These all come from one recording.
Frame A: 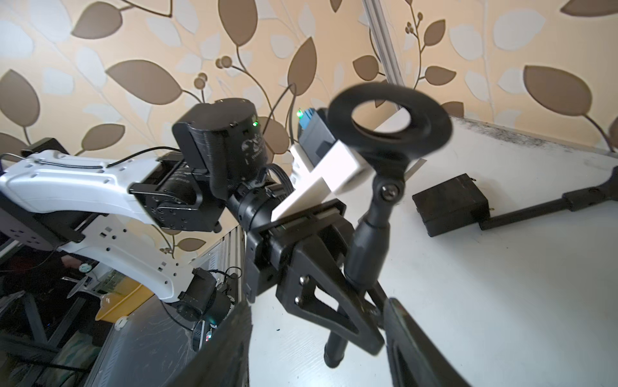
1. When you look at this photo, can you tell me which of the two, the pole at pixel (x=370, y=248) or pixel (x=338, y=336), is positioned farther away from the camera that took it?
Pixel (x=338, y=336)
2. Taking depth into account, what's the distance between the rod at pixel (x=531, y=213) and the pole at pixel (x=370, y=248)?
Approx. 35.3 cm
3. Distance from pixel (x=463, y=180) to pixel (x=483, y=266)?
Approx. 13.8 cm
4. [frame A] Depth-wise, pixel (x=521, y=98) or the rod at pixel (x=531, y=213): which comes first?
The rod at pixel (x=531, y=213)
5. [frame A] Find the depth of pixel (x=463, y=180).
Approx. 38.4 cm
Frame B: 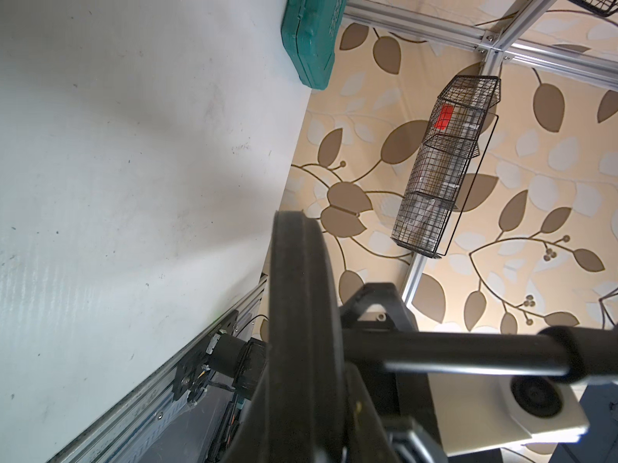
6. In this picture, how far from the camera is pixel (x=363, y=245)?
Approx. 74.9 cm
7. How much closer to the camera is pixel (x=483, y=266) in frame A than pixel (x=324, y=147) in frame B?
41.3 cm
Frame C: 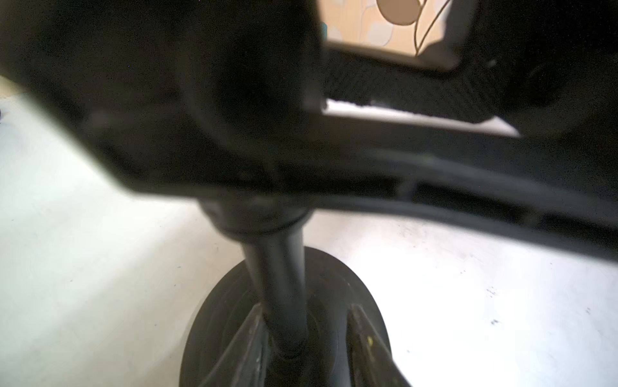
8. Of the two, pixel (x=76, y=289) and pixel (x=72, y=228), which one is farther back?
Pixel (x=72, y=228)
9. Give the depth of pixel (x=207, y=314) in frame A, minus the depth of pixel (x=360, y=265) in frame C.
32.8 cm
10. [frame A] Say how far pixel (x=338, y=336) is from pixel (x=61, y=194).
Approx. 35.5 cm
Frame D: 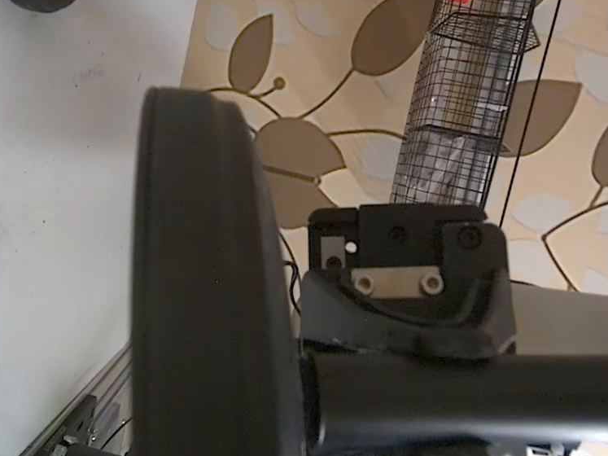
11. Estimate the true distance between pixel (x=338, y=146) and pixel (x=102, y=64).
Approx. 42.4 cm
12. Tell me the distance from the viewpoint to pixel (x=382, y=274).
Approx. 21.7 cm
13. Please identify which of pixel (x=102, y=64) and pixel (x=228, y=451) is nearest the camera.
Pixel (x=228, y=451)
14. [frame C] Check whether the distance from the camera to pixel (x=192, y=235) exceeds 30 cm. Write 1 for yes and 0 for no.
0
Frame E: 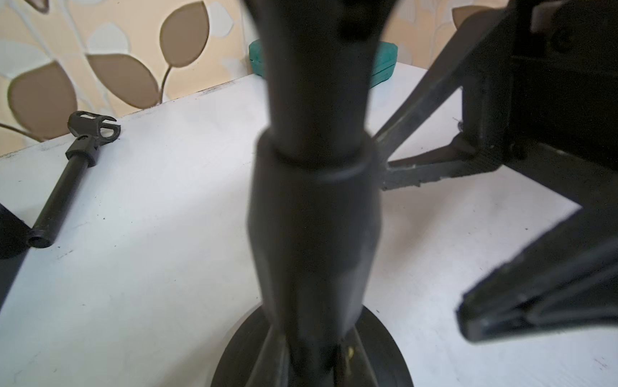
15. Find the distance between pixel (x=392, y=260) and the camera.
Approx. 19.4 cm
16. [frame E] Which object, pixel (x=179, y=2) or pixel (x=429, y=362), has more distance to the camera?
Pixel (x=179, y=2)
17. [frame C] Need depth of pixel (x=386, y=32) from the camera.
Approx. 51.2 cm
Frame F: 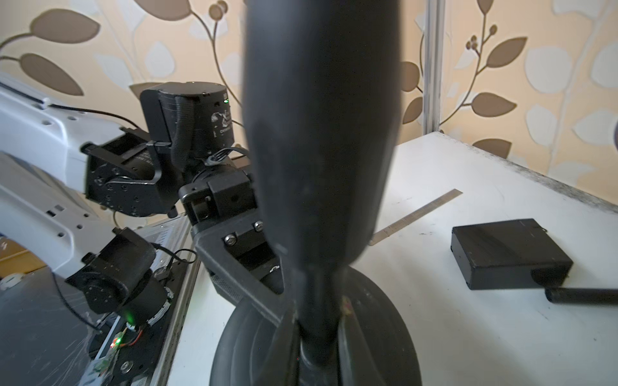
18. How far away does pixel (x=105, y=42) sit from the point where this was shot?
Approx. 45.1 cm
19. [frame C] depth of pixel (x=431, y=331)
Approx. 13.7 cm
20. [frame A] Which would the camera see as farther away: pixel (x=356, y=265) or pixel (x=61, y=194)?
Pixel (x=61, y=194)
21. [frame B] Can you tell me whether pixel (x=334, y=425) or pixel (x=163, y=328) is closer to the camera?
Pixel (x=334, y=425)
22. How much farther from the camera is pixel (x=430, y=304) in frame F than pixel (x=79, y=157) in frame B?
11.4 cm
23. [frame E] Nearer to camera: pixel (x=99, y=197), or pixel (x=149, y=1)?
Pixel (x=99, y=197)
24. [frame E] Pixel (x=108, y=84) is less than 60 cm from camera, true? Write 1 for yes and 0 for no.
1
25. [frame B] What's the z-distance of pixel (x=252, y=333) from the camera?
Approx. 83.2 cm
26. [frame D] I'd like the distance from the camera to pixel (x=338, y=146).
Approx. 78.7 cm
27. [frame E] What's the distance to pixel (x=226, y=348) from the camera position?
Approx. 15.6 cm
